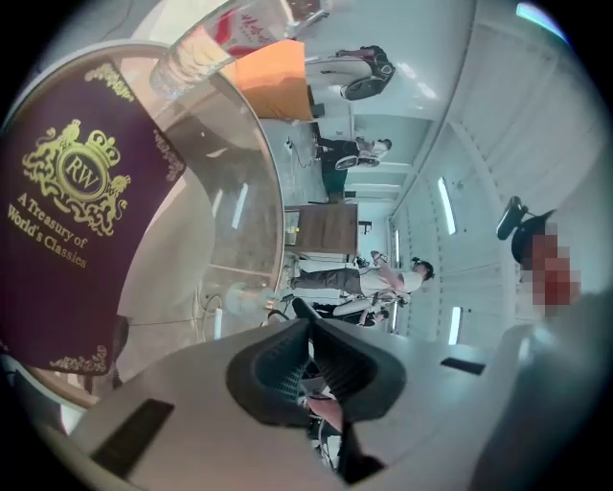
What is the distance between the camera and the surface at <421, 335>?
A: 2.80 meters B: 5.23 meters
A
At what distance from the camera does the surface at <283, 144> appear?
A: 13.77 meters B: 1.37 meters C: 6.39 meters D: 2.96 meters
B
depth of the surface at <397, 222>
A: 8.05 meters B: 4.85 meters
B
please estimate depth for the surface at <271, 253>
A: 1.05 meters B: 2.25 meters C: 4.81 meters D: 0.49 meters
D
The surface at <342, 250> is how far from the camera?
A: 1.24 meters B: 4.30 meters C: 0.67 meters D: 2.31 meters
A
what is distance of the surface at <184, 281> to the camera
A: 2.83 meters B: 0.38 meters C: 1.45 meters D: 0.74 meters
B
